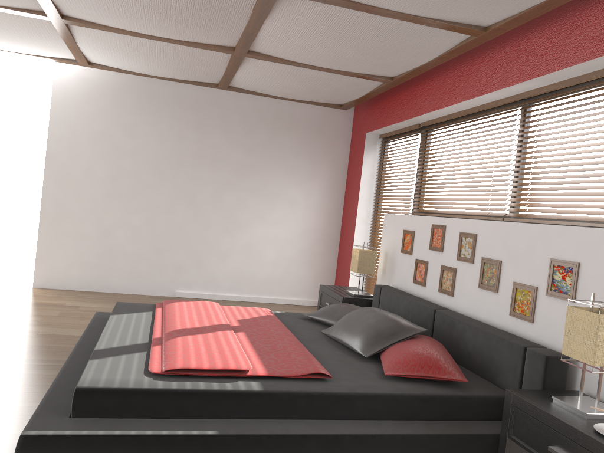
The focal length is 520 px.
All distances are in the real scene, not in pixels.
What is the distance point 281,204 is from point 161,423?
4256mm

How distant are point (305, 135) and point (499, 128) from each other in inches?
113

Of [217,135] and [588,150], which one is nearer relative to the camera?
[588,150]

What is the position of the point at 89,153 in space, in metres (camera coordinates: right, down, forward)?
(-2.31, -0.80, 5.69)

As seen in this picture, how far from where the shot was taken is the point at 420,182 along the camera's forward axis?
5.02 metres

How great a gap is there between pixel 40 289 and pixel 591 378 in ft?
17.0

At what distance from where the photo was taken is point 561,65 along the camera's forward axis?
3.02 m

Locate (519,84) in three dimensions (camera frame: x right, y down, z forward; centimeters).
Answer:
(141, -92, 340)

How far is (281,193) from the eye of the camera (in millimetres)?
6253

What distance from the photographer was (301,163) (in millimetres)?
6295

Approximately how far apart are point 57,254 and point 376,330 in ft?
13.2

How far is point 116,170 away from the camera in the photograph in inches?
227

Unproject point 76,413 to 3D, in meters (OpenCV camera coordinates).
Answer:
(-0.92, 0.76, 2.13)

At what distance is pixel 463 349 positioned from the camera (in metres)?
3.17

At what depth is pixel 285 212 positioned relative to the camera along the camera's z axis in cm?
628

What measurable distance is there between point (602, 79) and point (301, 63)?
229 centimetres

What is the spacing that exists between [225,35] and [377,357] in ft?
8.30

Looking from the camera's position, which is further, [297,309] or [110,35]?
[297,309]

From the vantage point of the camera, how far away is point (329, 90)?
200 inches

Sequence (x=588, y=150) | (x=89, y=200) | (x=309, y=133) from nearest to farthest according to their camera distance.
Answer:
1. (x=588, y=150)
2. (x=89, y=200)
3. (x=309, y=133)

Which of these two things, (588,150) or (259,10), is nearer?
(588,150)

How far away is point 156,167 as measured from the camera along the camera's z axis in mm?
5876

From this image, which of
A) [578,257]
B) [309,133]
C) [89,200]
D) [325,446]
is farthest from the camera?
[309,133]
